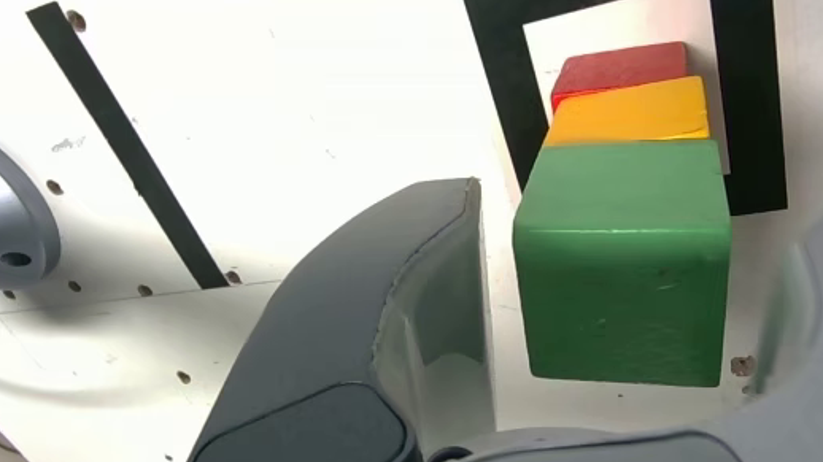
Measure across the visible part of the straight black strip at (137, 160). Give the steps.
Actual size ≈ 14.9 cm
Endpoints: (40, 7), (217, 286)
Apparent size = √((217 − 40)² + (286 − 7)²) = 330 px
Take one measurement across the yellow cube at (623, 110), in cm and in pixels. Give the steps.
Actual size ≈ 3.9 cm
Endpoints: (555, 114), (706, 107)
Apparent size = √((706 − 555)² + (114 − 107)²) = 151 px
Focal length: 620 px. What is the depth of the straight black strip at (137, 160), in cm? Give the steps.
Depth = focal length × actual size / apparent size = 620 × 14.9 / 330 = 28.0 cm
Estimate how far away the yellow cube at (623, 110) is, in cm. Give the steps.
Depth = focal length × actual size / apparent size = 620 × 3.9 / 151 = 16.0 cm
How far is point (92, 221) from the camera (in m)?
0.327
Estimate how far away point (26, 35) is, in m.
0.272
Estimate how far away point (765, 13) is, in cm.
19.6
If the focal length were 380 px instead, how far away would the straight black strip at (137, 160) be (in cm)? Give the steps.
Depth = focal length × actual size / apparent size = 380 × 14.9 / 330 = 17.2 cm
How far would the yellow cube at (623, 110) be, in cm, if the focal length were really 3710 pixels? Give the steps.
Depth = focal length × actual size / apparent size = 3710 × 3.9 / 151 = 95.8 cm
